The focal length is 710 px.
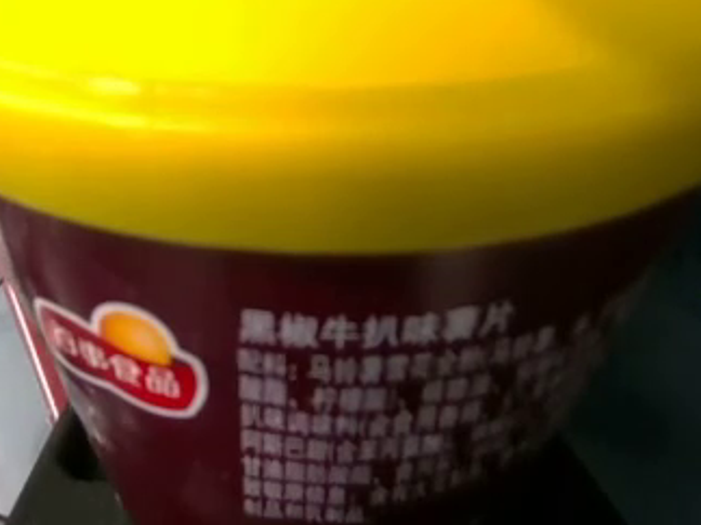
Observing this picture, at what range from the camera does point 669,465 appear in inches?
14.45

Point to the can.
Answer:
(358,338)

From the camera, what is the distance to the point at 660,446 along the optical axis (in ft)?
1.218

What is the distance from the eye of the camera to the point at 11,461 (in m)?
1.136

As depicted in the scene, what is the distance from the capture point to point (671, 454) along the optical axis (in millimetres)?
370
